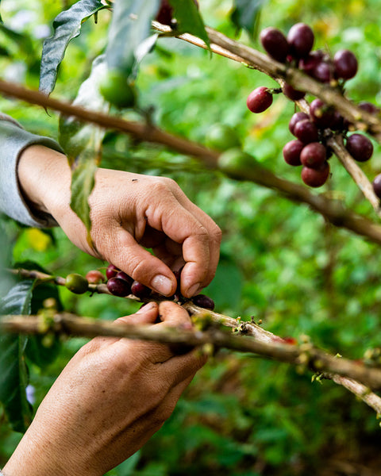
<question>how long is the dark red coffee cherry near 275,44
(Unit: centimetres) Number only.</question>
<answer>1.6</answer>
<question>Work out how long the green coffee cherry near 117,90 is. (Unit: centimetres) Number only.</question>
<answer>1.5</answer>
<question>Would you mind estimating how wide the cluster of red coffee cherries near 318,112 is (centimetres)? Number only.</question>
<answer>5.4</answer>
<question>Who's closer to the camera, the cluster of red coffee cherries near 318,112 or the green coffee cherry near 117,90?</question>
<answer>green coffee cherry</answer>
<question>Tell me the distance between the camera and the dark red coffee cherry near 275,44. (Unit: centimetres) Number only.</question>
<answer>29.8</answer>
